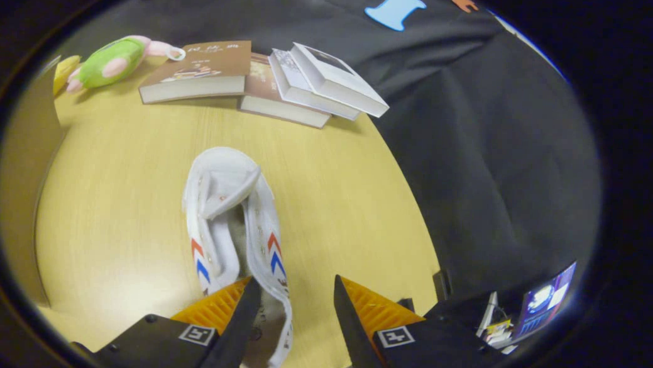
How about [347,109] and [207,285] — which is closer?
[207,285]

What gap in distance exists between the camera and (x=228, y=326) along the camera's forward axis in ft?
0.220

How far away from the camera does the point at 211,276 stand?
118 mm

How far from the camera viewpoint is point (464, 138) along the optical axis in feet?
2.275

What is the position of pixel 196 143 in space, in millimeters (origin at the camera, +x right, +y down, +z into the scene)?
(-164, -65, 223)

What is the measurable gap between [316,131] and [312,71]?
133 millimetres

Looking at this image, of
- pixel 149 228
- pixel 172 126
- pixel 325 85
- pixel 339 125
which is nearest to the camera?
pixel 149 228

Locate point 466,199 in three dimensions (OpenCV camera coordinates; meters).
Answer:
(0.570, 0.056, 0.692)

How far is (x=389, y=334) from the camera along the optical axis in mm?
62

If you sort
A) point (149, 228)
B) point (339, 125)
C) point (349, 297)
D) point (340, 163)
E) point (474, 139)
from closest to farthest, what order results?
point (349, 297), point (149, 228), point (340, 163), point (339, 125), point (474, 139)

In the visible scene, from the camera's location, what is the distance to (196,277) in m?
0.148

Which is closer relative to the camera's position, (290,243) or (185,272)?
(185,272)

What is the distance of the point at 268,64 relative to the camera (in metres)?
0.383

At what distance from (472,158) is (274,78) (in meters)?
0.768

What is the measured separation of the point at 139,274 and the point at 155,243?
0.138 ft

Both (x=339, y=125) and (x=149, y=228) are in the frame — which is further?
(x=339, y=125)

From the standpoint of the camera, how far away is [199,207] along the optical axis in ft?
0.461

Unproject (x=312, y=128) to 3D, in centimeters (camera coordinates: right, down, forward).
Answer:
(-2.4, -12.2, 37.6)

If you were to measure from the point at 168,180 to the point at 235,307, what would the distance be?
17.8cm

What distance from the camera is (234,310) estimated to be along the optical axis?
83 mm

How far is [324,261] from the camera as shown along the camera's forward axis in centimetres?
24.0

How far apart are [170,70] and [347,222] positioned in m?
0.401

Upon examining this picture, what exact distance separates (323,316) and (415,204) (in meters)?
0.342
